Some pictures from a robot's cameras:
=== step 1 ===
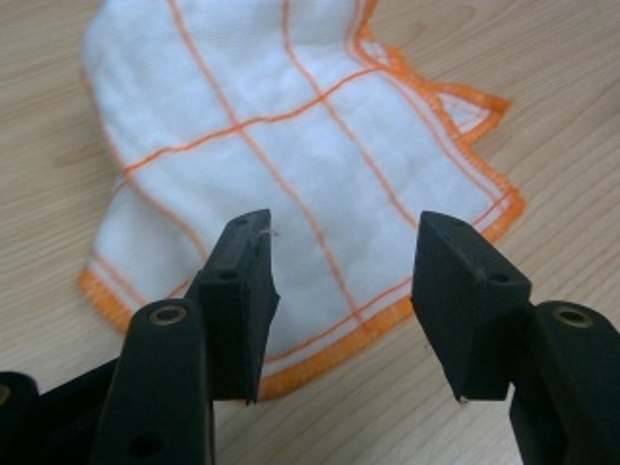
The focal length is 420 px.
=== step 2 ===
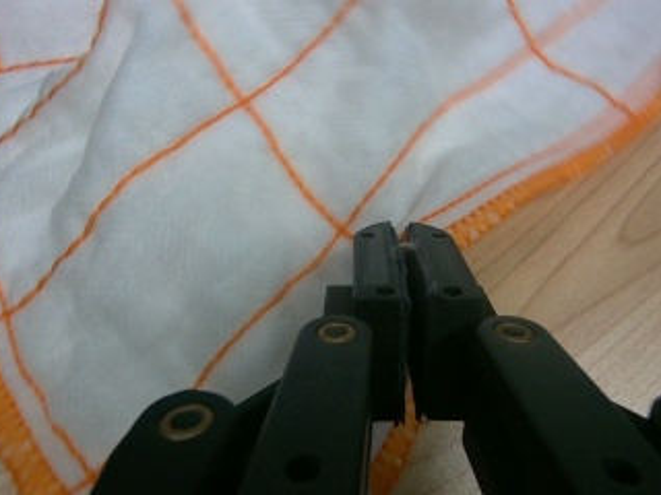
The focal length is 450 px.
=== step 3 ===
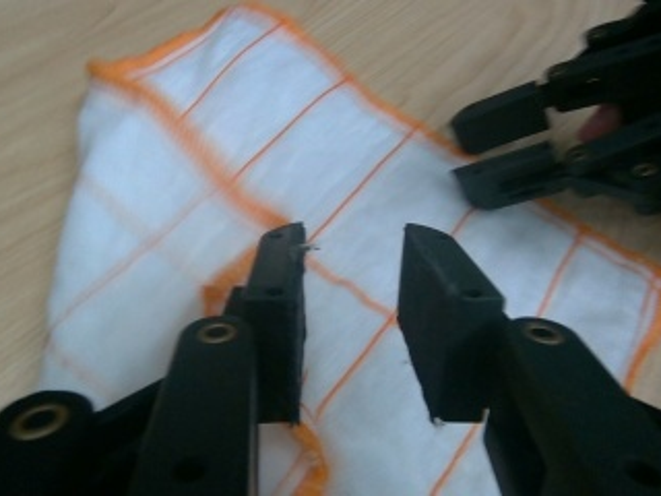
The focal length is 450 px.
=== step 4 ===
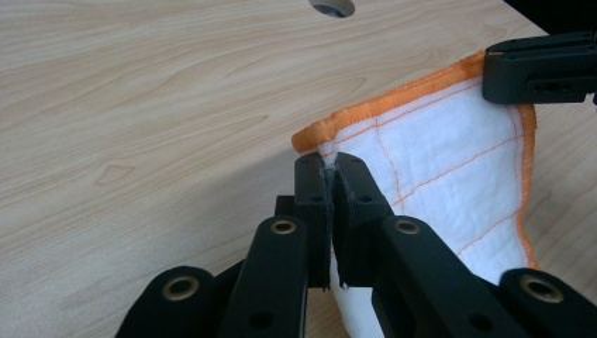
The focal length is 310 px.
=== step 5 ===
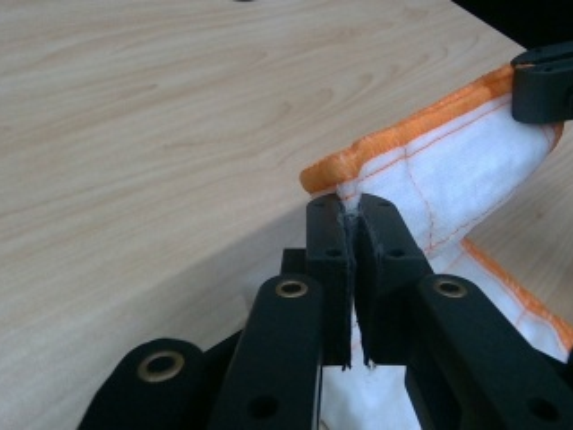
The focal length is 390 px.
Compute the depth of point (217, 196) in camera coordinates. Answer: ~23.0cm
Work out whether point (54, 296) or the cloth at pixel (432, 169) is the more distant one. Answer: point (54, 296)
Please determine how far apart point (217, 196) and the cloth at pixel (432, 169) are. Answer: ~14.2cm
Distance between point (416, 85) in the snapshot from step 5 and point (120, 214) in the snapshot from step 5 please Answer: ~26.4cm
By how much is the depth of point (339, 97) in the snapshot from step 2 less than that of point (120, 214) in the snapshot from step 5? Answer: 8.7cm
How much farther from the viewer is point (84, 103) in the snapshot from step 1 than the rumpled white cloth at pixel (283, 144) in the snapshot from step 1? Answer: ~4.1cm
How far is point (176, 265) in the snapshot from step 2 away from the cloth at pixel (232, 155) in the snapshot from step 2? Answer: ~3.2cm
